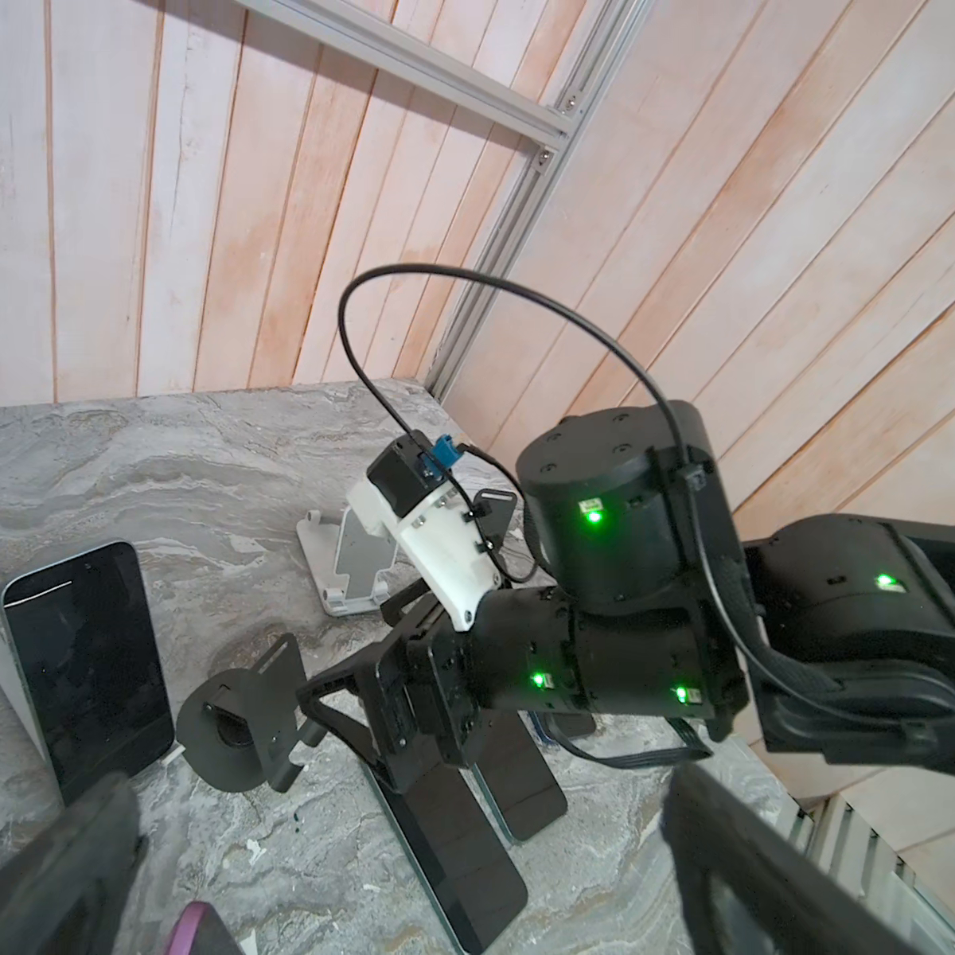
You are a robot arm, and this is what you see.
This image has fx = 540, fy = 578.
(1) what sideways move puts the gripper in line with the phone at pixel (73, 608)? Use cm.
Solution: left by 17.9 cm
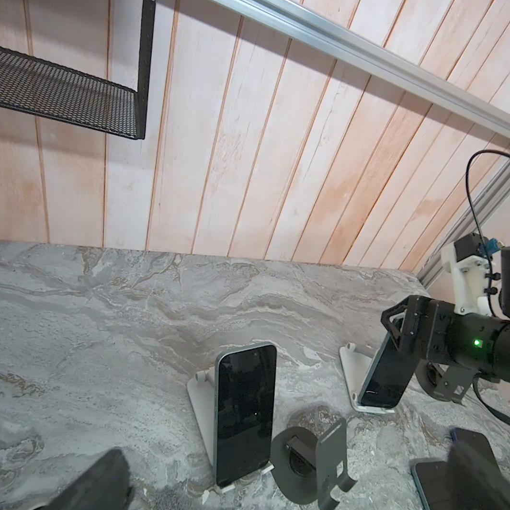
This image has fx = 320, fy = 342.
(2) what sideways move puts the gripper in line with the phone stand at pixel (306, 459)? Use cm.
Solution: right by 2.8 cm
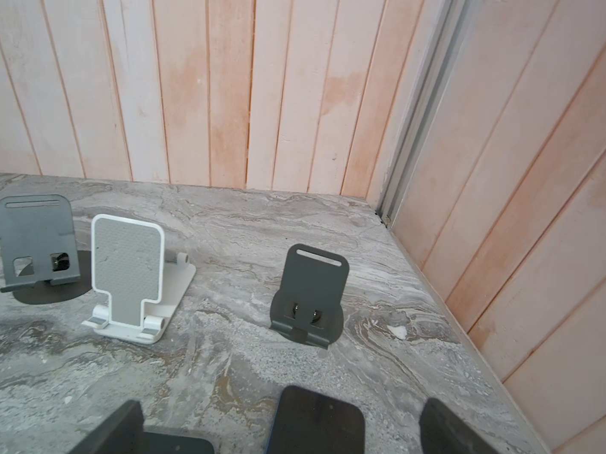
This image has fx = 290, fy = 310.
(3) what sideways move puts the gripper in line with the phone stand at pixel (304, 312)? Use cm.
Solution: right by 2.6 cm
